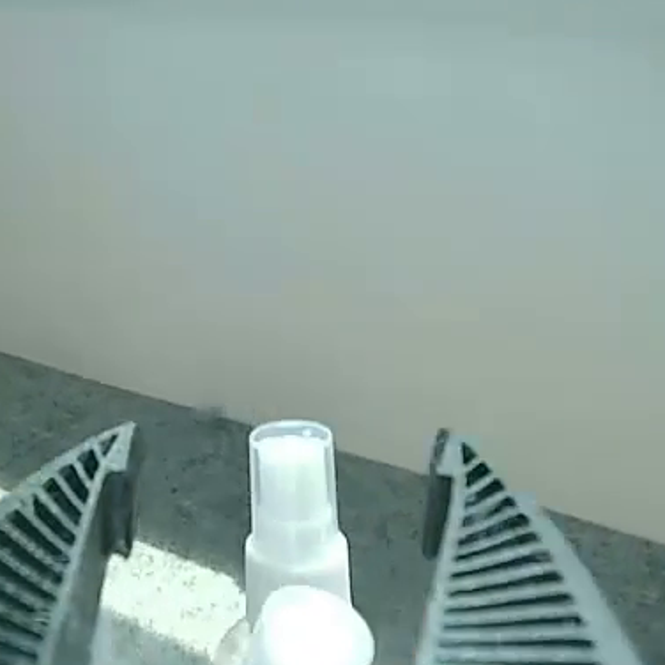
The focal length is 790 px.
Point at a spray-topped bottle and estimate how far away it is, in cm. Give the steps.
Location: (296, 545)
Opposite edges: (244, 546), (349, 563)
Size in pixels = √((349 − 244)² + (563 − 546)²) = 106 px
Actual size ≈ 2.2 cm
Distance = focal length × actual size ÷ size in pixels = 790 × 2.2 ÷ 106 = 16.4 cm
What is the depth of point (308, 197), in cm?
36.6
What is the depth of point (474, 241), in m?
0.338
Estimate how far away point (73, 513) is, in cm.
10.5
